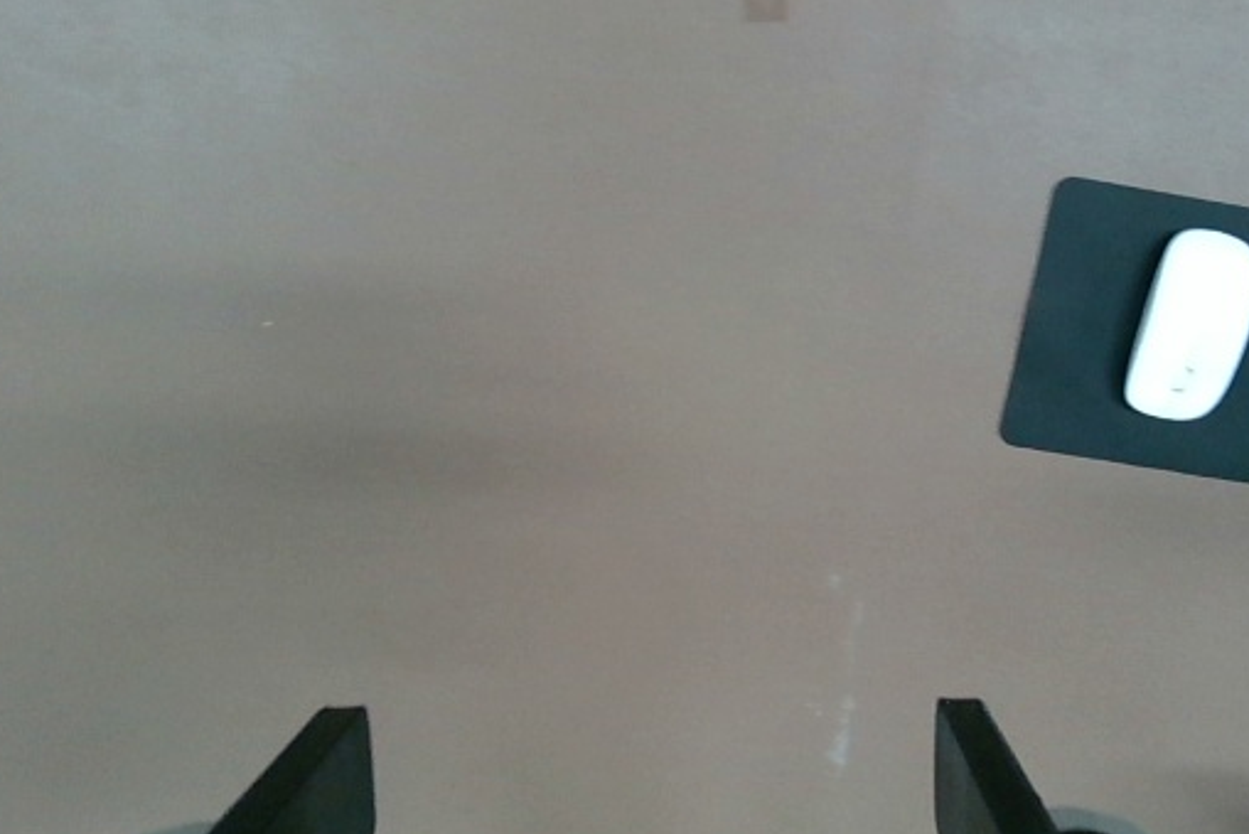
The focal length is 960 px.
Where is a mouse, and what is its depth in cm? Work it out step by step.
Pixel: (1198, 313)
Edges: (1169, 419), (1222, 232)
Size in pixels = sqrt((1222 - 1169)**2 + (419 - 232)**2) = 194 px
True size ~ 11.0 cm
Distance from the camera = focal length * true size / size in pixels = 960 * 11.0 / 194 = 54.4 cm
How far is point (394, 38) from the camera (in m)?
0.53
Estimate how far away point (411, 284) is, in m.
0.56
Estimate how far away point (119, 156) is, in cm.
54.4
